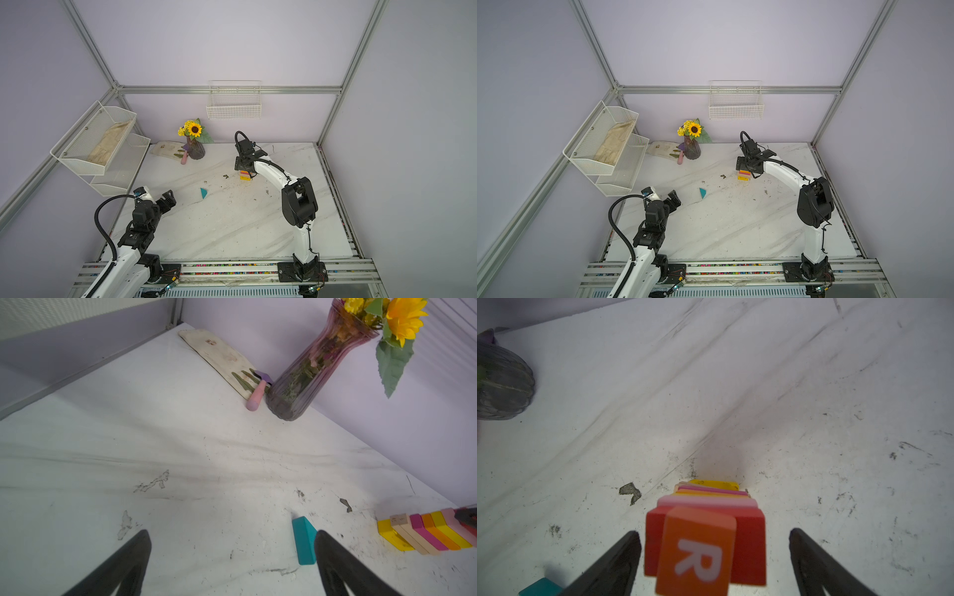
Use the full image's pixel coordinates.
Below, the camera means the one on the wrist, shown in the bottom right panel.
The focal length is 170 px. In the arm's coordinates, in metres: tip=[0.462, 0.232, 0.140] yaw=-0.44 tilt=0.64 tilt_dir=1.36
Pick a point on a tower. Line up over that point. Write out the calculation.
Tower: at (750, 529)
Where the gripper would land: (710, 537)
Error right in the image: about 0.021 m
Error up in the image: about 0.009 m
Image right, in the arm's axes = (cos(yaw), sin(yaw)) = (cos(-0.44), sin(-0.44)) = (0.905, -0.426)
Image up, in the arm's axes = (-sin(yaw), cos(yaw)) = (0.426, 0.905)
Move = error right * image right + error up * image up = 0.021 * (0.905, -0.426) + 0.009 * (0.426, 0.905) = (0.023, -0.001) m
New position = tip + move = (0.462, 0.232) + (0.023, -0.001) = (0.485, 0.231) m
Length of the move = sqrt(0.023^2 + (-0.001)^2) = 0.023 m
Lined up to begin with (within 0.02 m)? 0.023 >= 0.02, so no
